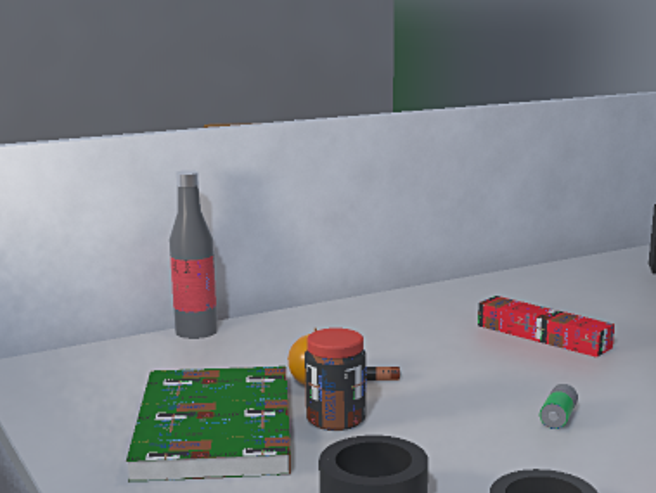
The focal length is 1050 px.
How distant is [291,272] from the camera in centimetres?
163.5

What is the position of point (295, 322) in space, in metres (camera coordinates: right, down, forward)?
(-0.048, 0.113, 1.550)

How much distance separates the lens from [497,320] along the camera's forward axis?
4.913 feet

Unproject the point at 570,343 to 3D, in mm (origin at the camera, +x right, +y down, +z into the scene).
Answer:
(333, 133, 1421)

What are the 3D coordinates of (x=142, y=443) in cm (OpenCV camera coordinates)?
(-19.6, 21.0, 111.3)

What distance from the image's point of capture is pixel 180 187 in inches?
57.07

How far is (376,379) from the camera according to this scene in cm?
132.5

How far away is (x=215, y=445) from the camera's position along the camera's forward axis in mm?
1105

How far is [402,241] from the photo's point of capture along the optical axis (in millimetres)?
1718

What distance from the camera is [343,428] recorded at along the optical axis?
3.884 feet

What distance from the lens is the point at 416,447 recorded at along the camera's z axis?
1.040 metres

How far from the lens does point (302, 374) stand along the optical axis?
1.288 m
